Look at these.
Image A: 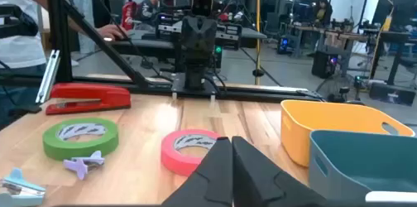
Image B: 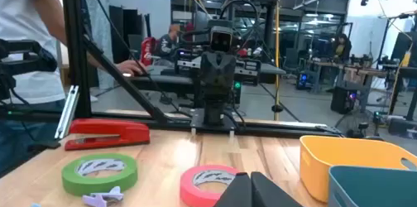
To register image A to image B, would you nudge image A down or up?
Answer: down
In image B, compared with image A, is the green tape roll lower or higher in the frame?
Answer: lower
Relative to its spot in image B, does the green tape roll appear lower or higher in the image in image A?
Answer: higher
